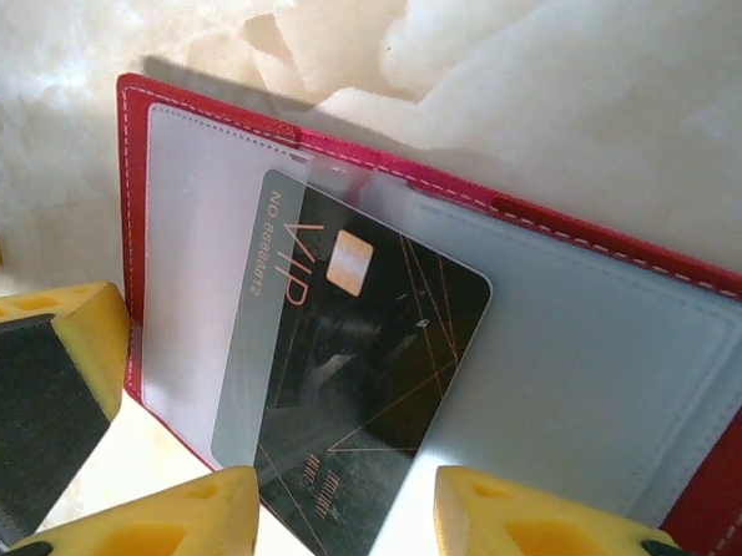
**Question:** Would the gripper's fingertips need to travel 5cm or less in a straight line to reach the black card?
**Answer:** yep

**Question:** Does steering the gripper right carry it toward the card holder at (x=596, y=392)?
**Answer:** yep

